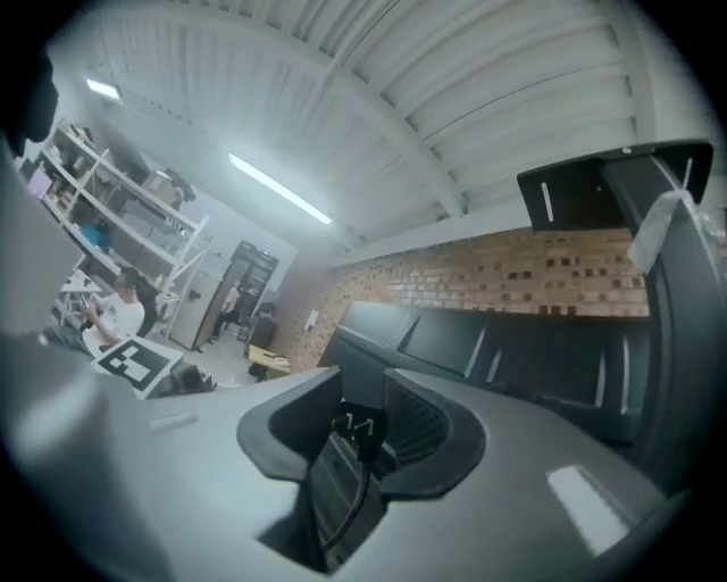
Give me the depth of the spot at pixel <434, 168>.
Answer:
99 cm
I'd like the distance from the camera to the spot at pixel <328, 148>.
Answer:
124 cm
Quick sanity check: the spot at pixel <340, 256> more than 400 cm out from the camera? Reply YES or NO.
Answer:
NO
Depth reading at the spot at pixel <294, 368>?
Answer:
199 cm
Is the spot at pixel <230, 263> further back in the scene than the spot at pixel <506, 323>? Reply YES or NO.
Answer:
YES
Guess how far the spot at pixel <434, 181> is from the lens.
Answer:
104 cm
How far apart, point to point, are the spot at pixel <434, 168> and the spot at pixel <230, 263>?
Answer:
313 cm
